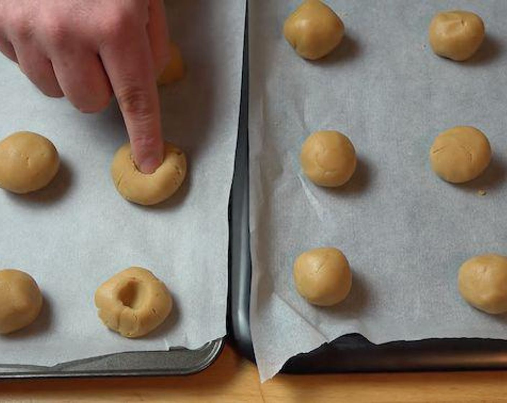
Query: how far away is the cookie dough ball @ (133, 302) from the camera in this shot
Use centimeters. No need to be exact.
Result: 63 cm
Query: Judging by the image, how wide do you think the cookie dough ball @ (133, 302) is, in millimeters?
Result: 41 mm
